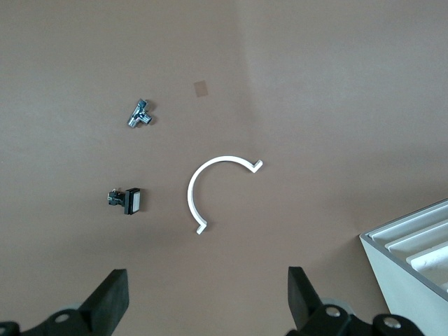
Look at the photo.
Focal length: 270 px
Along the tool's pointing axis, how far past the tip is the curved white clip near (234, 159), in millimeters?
396 mm or so.
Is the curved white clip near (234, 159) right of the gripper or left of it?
Right!
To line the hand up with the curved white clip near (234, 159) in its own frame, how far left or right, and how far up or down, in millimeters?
Move the gripper 26 mm right and 52 mm up.
